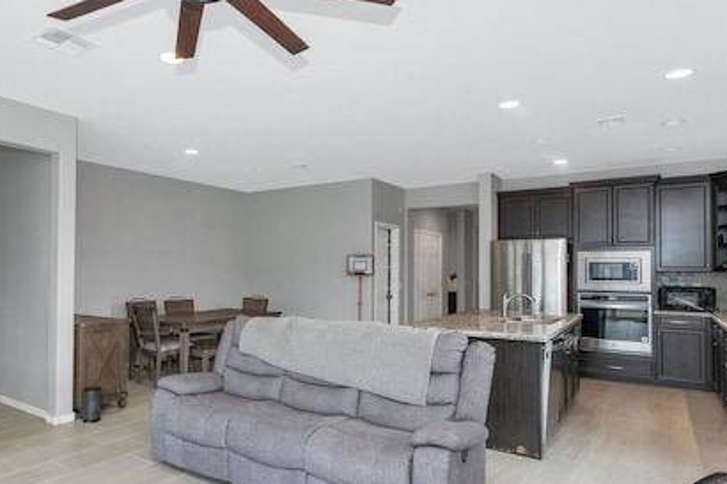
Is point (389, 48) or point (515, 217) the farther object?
point (515, 217)

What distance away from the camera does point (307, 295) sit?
7666 mm

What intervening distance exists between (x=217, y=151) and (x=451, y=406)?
3892mm

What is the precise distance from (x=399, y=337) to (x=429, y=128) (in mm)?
2420

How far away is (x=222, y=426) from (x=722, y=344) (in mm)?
4875

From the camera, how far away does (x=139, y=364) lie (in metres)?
5.61

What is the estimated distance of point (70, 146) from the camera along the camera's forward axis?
4.12 m

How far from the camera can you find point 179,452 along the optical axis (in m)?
3.17

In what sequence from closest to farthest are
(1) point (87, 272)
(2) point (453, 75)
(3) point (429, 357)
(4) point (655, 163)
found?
(3) point (429, 357) → (2) point (453, 75) → (1) point (87, 272) → (4) point (655, 163)

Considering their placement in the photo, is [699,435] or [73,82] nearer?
[73,82]

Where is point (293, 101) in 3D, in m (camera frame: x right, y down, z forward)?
(-0.58, -1.11, 4.04)

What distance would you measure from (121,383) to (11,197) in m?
2.09

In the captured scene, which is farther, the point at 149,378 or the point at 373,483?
the point at 149,378

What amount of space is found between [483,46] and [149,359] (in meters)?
5.07

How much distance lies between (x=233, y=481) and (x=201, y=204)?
514cm

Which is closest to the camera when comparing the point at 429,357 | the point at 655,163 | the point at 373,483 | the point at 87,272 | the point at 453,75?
the point at 373,483

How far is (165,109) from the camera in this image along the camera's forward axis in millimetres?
4069

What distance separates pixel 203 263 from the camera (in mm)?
7346

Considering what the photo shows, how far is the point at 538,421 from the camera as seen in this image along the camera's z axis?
3831 mm

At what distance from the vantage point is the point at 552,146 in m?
5.75

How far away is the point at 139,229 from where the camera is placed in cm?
634

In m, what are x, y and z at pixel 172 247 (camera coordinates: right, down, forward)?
(-2.71, 0.08, 6.84)

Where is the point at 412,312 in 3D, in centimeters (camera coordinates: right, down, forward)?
(72, 114, 829)
